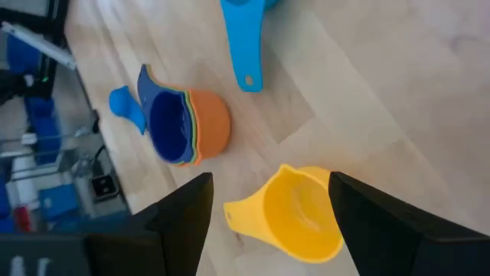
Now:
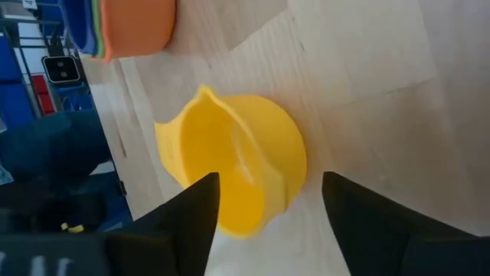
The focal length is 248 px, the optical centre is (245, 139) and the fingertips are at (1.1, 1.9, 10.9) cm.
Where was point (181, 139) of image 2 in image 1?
[264, 206]
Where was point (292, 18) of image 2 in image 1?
[319, 120]
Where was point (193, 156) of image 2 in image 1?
[273, 218]
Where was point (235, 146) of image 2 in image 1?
[298, 206]
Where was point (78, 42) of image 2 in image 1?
[168, 155]
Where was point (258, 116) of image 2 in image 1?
[322, 177]
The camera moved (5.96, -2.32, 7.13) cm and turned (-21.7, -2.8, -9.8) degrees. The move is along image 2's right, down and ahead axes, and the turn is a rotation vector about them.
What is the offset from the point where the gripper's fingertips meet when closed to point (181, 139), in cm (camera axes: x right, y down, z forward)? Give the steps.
In image 1: (264, 206)
Lens distortion: small
Corrected for the turn = (264, 206) rotated by (21.7, 2.8, 9.8) degrees = (272, 114)
Shift in x = 272 − 181 = 91 px
Pixels from centre = 272 − 245 = 27 px
Depth = (focal length × move right − pixels from centre × move ahead) ÷ shift = (248 × 5.96 − 27 × 7.13) ÷ 91 = (1478.08 − 192.51) ÷ 91 = 1285.57 ÷ 91 = 14.1 cm
Right of the camera = (x − centre x) × depth ÷ focal length = (181 − 245) × 14.1 ÷ 248 = -3.6 cm
Down from the camera = (y − centre y) × depth ÷ focal length = (139 − 139) × 14.1 ÷ 248 = 0.0 cm
Offset = (right, down, depth) − fingertips = (-3.6, 0.0, 14.1) − (1.1, 1.9, 10.9) = (-4.7, -1.9, 3.2) cm
If I closed now, would that point be between the fingertips? no
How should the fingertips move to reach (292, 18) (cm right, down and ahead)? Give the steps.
In image 1: (319, 120)
Lens distortion: small
Corrected for the turn = (319, 120) rotated by (21.7, 2.8, 9.8) degrees = (352, 33)
Shift in x = 352 − 292 = 60 px
Pixels from centre = 352 − 245 = 107 px
Depth = (focal length × move right − pixels from centre × move ahead) ÷ shift = (248 × 5.96 − 107 × 7.13) ÷ 60 = (1478.08 − 762.91) ÷ 60 = 715.17 ÷ 60 = 11.9 cm
Right of the camera = (x − centre x) × depth ÷ focal length = (292 − 245) × 11.9 ÷ 248 = 2.3 cm
Down from the camera = (y − centre y) × depth ÷ focal length = (18 − 139) × 11.9 ÷ 248 = -5.8 cm
Offset = (right, down, depth) − fingertips = (2.3, -5.8, 11.9) − (1.1, 1.9, 10.9) = (1.2, -7.7, 1.0) cm
If I closed now, would that point be between the fingertips? no
